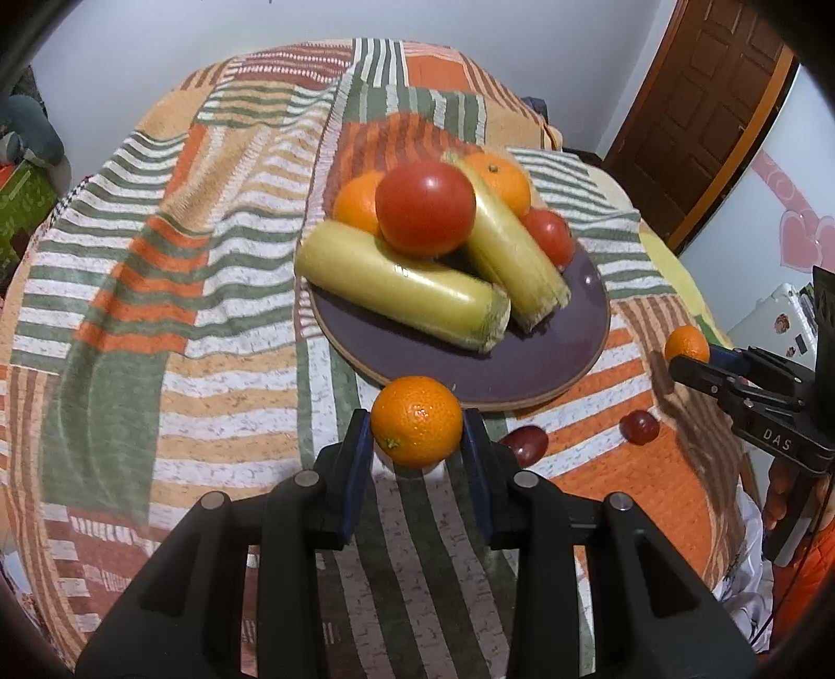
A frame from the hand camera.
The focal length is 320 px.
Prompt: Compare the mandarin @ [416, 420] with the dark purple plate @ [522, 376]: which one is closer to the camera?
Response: The mandarin

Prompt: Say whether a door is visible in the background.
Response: Yes, a brown door.

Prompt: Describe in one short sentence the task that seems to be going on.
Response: Grippers are picking up or placing pieces of produce around a plate.

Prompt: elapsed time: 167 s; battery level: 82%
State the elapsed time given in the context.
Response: 167 s

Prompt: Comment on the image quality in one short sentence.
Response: The scene is evenly lit and fairly clear, with dark vignetting at the corners.

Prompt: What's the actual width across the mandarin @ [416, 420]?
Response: 32 millimetres

